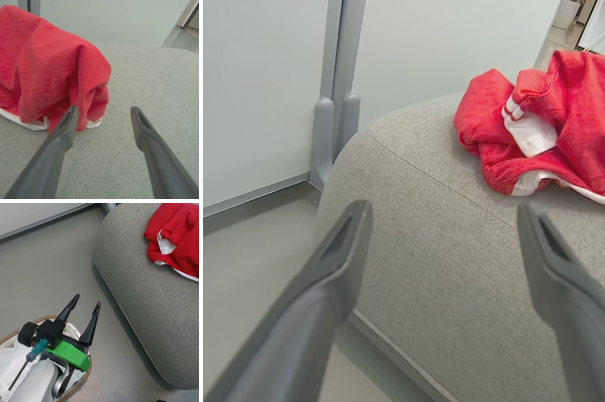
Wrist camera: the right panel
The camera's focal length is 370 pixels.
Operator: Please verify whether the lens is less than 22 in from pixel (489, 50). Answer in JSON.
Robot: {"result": false}
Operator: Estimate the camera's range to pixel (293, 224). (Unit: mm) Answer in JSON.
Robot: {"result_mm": 728}
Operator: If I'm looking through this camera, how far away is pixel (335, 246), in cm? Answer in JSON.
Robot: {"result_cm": 8.8}
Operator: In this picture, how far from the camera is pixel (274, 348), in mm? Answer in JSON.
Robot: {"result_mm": 65}
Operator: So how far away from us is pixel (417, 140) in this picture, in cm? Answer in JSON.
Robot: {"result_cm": 40.1}
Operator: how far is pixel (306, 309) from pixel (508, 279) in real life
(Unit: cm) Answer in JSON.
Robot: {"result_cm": 27.3}
